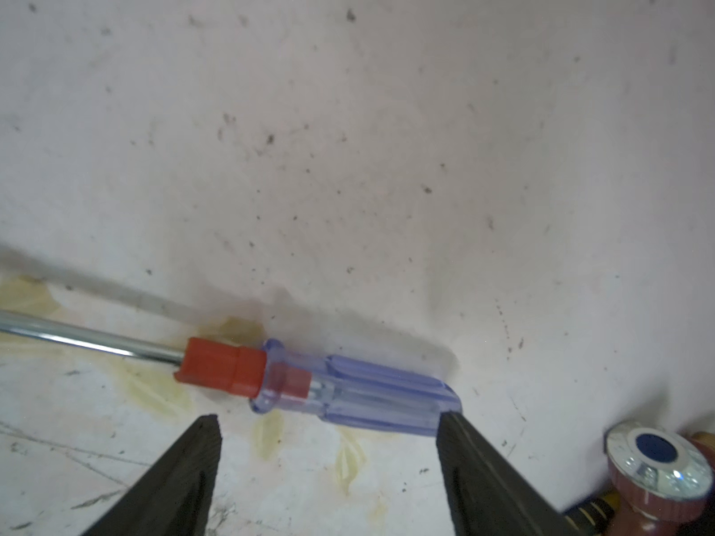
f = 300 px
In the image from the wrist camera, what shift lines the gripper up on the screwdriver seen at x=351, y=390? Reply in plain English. Needs 0.7 cm to the right and 1.2 cm up to point at the screwdriver seen at x=351, y=390.
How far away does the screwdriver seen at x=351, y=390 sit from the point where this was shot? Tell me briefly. Maybe 9.4 cm.
